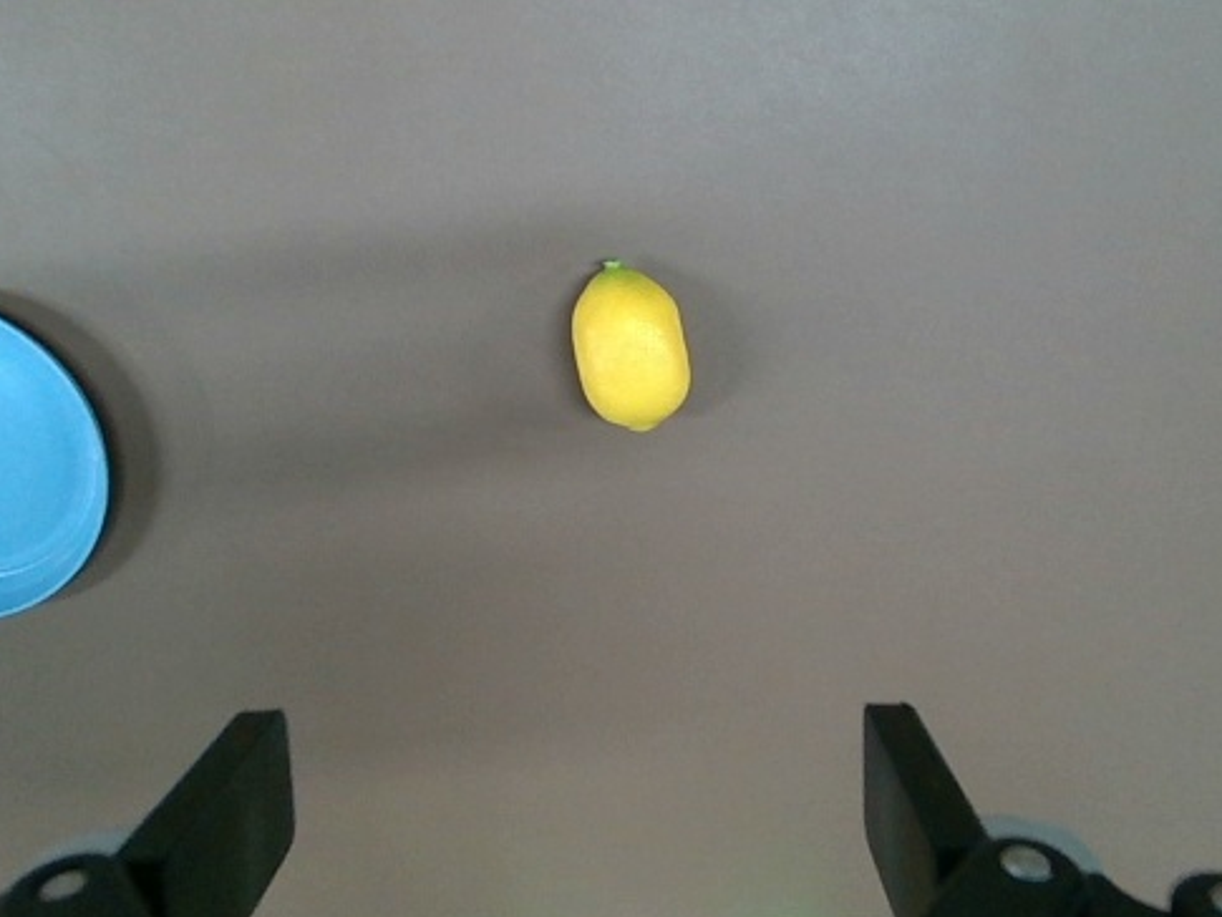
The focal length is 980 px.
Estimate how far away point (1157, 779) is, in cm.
63.1
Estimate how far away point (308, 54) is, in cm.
52.1
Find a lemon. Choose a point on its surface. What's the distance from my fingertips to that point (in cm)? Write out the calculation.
Where the fingertips would meet: pixel (579, 719), depth ~ 16.4 cm
Lemon: pixel (628, 341), depth ~ 50.1 cm
Forward = object depth - fingertip depth = 50.1 - 16.4 = 33.7 cm
Right of the fingertips ~ 0.3 cm
Down from the fingertips ~ -7.1 cm
Distance = sqrt(forward**2 + right**2 + down**2) = sqrt(33.7**2 + 0.3**2 + (-7.1)**2) = 34.4 cm
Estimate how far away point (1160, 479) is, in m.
0.58
